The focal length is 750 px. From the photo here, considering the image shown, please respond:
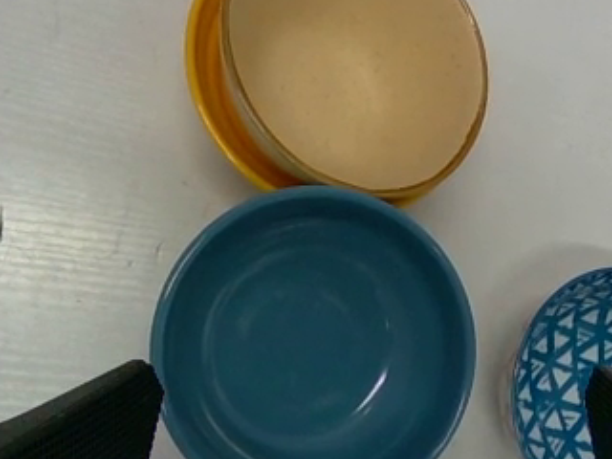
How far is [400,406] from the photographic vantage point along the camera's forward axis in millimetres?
289

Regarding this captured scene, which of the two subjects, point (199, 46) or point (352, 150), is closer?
point (199, 46)

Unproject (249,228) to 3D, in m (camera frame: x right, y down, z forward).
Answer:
(-0.019, 0.000, 0.270)

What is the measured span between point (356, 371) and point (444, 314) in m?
0.04

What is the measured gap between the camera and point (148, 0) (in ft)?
1.15

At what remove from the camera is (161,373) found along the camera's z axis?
24.6 centimetres

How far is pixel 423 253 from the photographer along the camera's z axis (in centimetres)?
27.7

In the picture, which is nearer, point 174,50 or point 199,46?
point 199,46

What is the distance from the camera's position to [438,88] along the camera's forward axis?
31.9 cm

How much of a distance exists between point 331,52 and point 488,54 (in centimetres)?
9.5

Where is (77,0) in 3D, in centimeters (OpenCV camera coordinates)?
(-9.7, -9.7, 34.3)

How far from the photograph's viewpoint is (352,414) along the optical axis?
296 mm

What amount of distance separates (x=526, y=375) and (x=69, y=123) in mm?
235

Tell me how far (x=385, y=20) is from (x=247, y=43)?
2.62 inches

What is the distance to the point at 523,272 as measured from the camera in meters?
0.38

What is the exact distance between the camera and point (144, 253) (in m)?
0.33

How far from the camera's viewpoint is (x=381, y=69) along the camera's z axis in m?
0.34

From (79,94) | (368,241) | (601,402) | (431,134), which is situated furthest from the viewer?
(79,94)

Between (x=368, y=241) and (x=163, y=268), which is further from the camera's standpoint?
(x=163, y=268)

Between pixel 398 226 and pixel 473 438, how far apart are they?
0.465ft

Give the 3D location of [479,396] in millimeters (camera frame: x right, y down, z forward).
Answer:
(86, 83, 362)

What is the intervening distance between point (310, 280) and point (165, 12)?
0.469 ft

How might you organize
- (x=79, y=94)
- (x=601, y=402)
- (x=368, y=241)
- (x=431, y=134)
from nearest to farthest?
(x=601, y=402)
(x=368, y=241)
(x=431, y=134)
(x=79, y=94)
